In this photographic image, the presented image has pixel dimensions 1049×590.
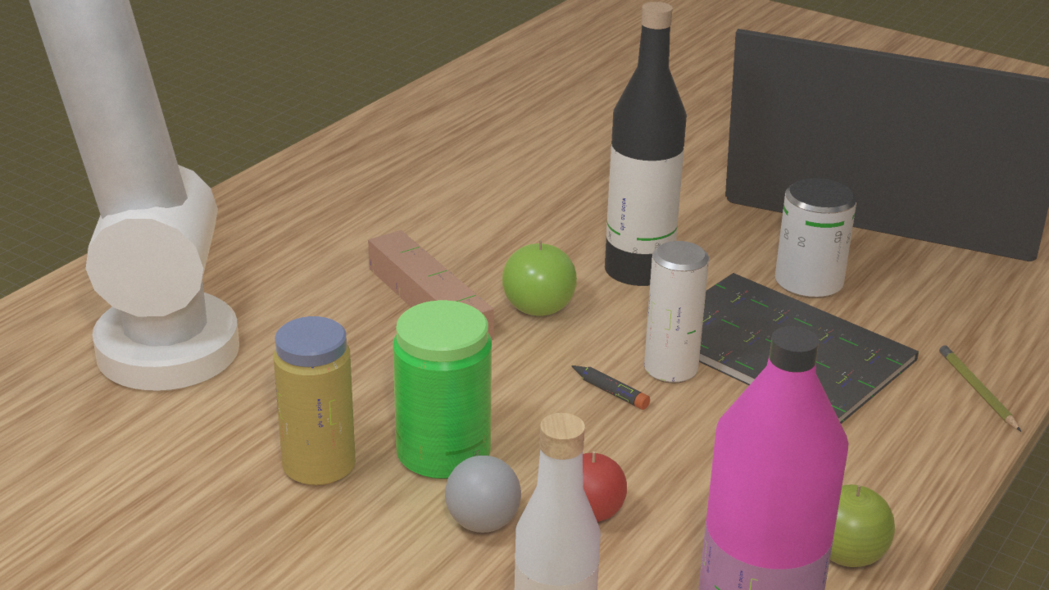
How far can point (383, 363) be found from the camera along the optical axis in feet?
4.850

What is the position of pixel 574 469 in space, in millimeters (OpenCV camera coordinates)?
(34, 119, 1015)

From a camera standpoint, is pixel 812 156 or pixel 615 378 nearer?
pixel 615 378

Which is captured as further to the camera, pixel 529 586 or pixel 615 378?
pixel 615 378

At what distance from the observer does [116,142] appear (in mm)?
1321

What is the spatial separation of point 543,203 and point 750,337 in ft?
1.189

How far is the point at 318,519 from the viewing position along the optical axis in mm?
1275

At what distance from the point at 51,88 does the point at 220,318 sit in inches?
90.84

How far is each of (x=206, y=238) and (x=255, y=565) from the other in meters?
0.337

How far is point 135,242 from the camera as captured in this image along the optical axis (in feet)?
4.442

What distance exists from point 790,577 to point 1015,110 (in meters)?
0.756

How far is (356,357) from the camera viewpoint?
1486mm

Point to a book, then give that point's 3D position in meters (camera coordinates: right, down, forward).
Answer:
(765, 310), at (0.250, 0.016, 1.556)

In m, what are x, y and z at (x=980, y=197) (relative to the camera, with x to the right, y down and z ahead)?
(0.502, -0.107, 1.648)

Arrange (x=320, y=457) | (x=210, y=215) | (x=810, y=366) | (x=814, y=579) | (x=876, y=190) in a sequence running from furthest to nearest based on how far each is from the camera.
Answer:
(x=876, y=190) → (x=210, y=215) → (x=320, y=457) → (x=814, y=579) → (x=810, y=366)

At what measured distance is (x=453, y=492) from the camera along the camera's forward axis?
4.063ft

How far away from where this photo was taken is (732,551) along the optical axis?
1.013 meters

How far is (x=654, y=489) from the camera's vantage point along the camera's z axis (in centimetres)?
131.9
